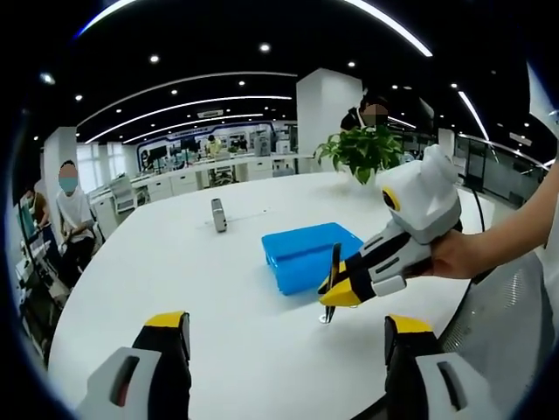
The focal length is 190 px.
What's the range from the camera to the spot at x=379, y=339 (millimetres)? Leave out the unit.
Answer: 191
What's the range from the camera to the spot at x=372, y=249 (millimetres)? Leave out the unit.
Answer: 195
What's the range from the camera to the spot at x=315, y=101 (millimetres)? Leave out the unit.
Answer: 2661
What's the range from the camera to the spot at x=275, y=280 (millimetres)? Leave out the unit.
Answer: 317
